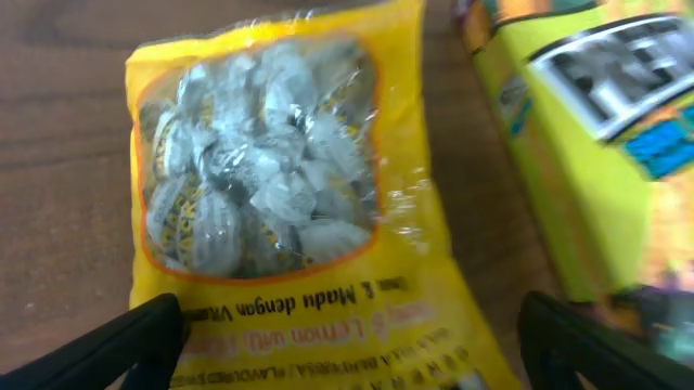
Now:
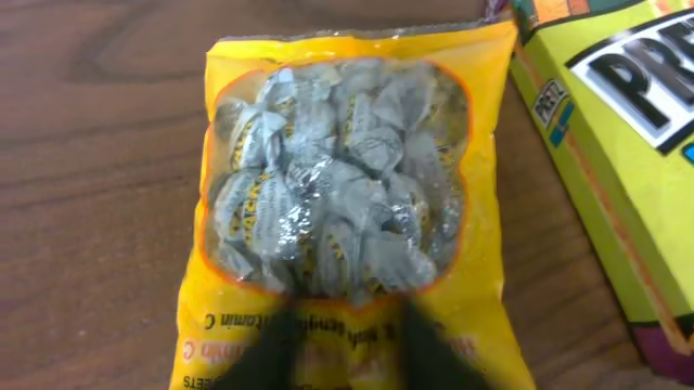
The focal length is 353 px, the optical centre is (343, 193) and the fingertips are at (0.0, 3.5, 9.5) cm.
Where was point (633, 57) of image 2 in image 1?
[588, 57]
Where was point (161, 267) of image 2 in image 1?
[118, 239]
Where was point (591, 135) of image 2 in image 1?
[544, 127]
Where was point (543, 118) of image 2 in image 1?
[503, 111]
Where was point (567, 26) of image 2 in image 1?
[528, 24]
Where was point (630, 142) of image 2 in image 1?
[576, 134]
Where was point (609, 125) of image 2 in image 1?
[561, 118]
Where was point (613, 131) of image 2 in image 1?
[563, 124]
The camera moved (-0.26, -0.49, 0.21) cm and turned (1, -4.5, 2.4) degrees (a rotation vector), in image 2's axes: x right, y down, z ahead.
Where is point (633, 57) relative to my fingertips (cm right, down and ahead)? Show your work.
Match in image 1: (588, 57)
Lens distortion: small, but the shift is too small to rely on once the turn is undone
Estimated depth ≈ 11.2 cm
Right of the camera = (x - centre x) × depth / focal length = (633 - 343) × 11.2 / 353 = 9.2 cm
Down from the camera = (y - centre y) × depth / focal length = (57 - 193) × 11.2 / 353 = -4.3 cm
Offset = (right, down, depth) - fingertips = (9.2, -4.3, 11.2) - (0.0, 3.5, 9.5) = (9.2, -7.8, 1.7) cm
Between the fingers? no
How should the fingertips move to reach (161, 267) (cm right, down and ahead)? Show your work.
Match in image 1: (118, 239)
Lens distortion: small
Without the rotation = (118, 239) rotated by (-1, 4.5, -2.4) degrees = (157, 252)
Shift in y = 252 - 267 = -15 px
Pixels from centre = 252 - 193 = 59 px
Depth = (focal length × move down - pixels from centre × move ahead) / shift = (353 × (-0.49) - 59 × 0.21) / (-15) = (-172.97 - 12.39) / (-15) = -185.36 / (-15) = 12.4 cm
Right of the camera = (x - centre x) × depth / focal length = (161 - 343) × 12.4 / 353 = -6.4 cm
Down from the camera = (y - centre y) × depth / focal length = (267 - 193) × 12.4 / 353 = 2.6 cm
Offset = (right, down, depth) - fingertips = (-6.4, 2.6, 12.4) - (0.0, 3.5, 9.5) = (-6.4, -0.9, 2.9) cm
Between the fingers? no
